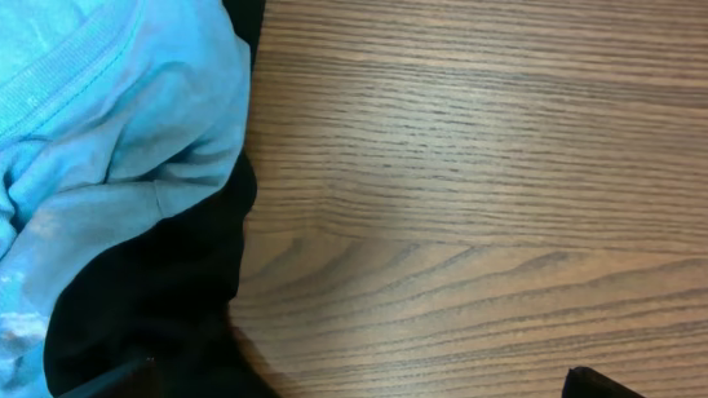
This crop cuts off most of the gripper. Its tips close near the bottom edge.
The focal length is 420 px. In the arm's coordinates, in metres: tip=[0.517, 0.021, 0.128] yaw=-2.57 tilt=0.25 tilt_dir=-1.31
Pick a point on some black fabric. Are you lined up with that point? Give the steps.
Black fabric: pixel (140, 305)
Going straight down, the gripper lands at: (343, 244)
Error right in the picture ≈ -0.096 m
Error up in the picture ≈ -0.022 m
Picture right, in the arm's axes = (cos(yaw), sin(yaw)) = (cos(-2.57), sin(-2.57)) = (-0.841, -0.541)
Picture up, in the arm's axes = (-sin(yaw), cos(yaw)) = (0.541, -0.841)
Move = error right × picture right + error up × picture up = -0.096 × (-0.841, -0.541) + (-0.022) × (0.541, -0.841) = (0.069, 0.070) m
Target = tip + move = (0.517, 0.021) + (0.069, 0.070) = (0.586, 0.091) m
Distance to move = √(0.069² + 0.070²) = 0.098 m
Lined up (within 0.02 m)? 0.098 ≥ 0.02, so no
